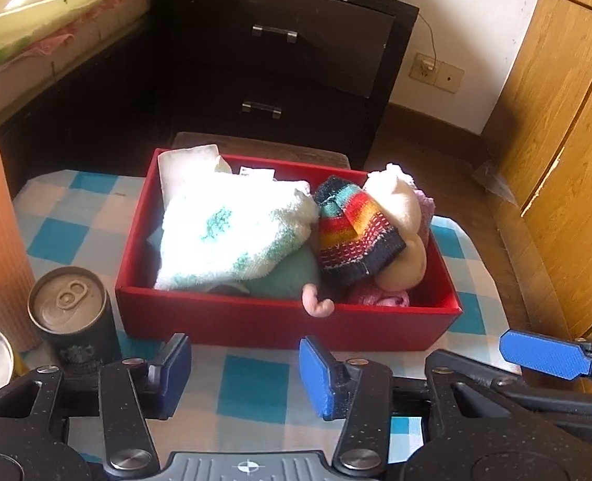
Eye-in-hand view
Is distance camera to the spot at [33, 60] smaller than 72 cm? True or false?
=> true
Need depth of the spot at [436, 290] from the camera. In centimeters, please. Reply in plain English.
=> The spot at [436, 290] has a depth from the camera of 34 cm.
The spot at [468, 148] vs the spot at [223, 65]: is the first one nearer the camera? True or false?
=> false
Say which is more distant from the camera: the spot at [527, 95] or the spot at [353, 454]. Reply in plain English.
=> Of the spot at [527, 95] and the spot at [353, 454], the more distant from the viewpoint is the spot at [527, 95].
